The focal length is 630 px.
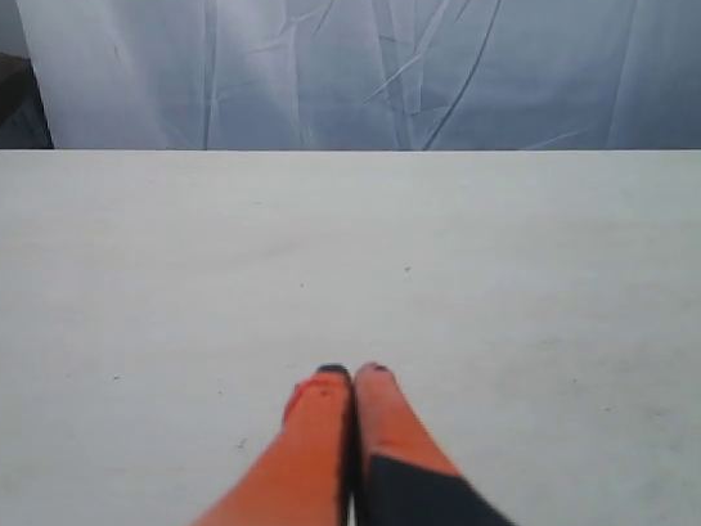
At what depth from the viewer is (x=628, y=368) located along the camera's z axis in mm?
400

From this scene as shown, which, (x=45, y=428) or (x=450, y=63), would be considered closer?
(x=45, y=428)

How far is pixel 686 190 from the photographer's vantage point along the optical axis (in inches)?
24.05

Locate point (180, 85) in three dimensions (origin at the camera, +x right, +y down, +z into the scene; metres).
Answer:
(-0.204, -0.214, 0.758)

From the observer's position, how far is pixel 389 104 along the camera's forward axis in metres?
0.795

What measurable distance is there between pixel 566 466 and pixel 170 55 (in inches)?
24.59

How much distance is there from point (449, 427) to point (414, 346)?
69 mm

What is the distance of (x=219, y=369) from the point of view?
0.392 m

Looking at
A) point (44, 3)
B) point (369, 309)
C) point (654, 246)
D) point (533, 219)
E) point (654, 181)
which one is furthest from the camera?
point (44, 3)

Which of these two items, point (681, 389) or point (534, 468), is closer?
point (534, 468)

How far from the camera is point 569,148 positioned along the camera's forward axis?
0.826m

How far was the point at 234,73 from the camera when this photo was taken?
2.498 ft

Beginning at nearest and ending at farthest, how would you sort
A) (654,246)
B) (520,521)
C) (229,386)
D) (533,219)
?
1. (520,521)
2. (229,386)
3. (654,246)
4. (533,219)

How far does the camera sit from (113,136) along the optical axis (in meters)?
0.778

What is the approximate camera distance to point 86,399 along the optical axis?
1.212ft

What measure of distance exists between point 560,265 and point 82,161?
0.471 metres

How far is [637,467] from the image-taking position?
1.107 ft

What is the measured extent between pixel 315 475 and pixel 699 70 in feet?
2.789

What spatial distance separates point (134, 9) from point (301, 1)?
0.189m

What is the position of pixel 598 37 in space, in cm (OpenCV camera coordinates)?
(29.4, -26.7, 75.0)

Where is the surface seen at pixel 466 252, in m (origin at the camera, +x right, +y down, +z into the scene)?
(0.093, -0.008, 0.510)

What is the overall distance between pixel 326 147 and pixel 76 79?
1.008 ft

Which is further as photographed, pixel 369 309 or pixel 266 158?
pixel 266 158
